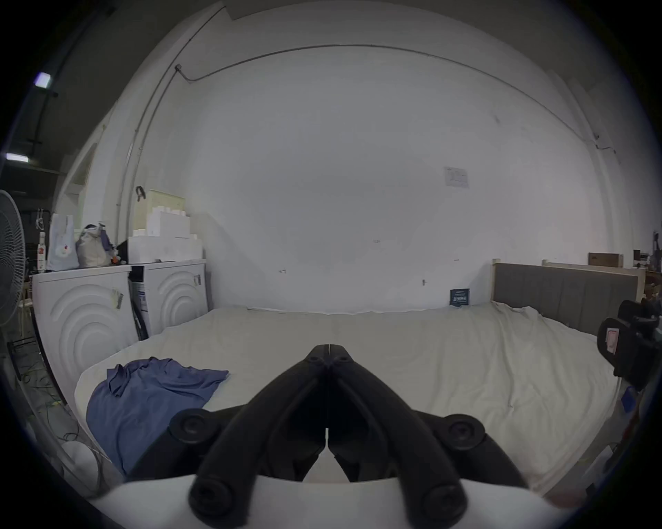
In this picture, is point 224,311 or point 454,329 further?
point 224,311

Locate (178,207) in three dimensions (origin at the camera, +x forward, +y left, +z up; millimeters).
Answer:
(1148, 1163, 440)

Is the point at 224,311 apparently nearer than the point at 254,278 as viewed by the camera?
Yes

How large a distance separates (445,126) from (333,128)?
0.963 metres

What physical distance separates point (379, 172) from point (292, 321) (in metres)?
1.131

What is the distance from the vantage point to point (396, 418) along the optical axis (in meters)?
0.049

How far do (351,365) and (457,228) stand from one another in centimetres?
150.3

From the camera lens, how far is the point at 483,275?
122.2cm

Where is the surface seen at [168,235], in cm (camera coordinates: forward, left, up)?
(92.4, 100.2, 18.2)

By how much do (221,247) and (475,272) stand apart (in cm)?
196.2

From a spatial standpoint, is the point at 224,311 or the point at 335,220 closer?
the point at 224,311

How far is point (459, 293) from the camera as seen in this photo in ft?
4.078

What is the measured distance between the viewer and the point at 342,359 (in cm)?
9.2

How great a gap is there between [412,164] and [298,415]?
5.066 ft

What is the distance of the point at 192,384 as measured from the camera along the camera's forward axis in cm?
38.0

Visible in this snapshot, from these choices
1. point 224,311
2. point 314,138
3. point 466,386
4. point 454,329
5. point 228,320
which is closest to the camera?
point 466,386

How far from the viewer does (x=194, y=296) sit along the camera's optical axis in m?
1.116

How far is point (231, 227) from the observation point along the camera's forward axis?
4.423 feet

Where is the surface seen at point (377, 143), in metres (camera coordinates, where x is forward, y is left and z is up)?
(1.241, -0.340, 0.900)

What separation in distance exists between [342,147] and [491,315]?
1493mm

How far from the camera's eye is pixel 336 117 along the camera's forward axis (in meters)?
1.246

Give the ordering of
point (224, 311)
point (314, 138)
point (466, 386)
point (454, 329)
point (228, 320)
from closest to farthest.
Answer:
1. point (466, 386)
2. point (454, 329)
3. point (228, 320)
4. point (224, 311)
5. point (314, 138)

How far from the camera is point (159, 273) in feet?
2.647
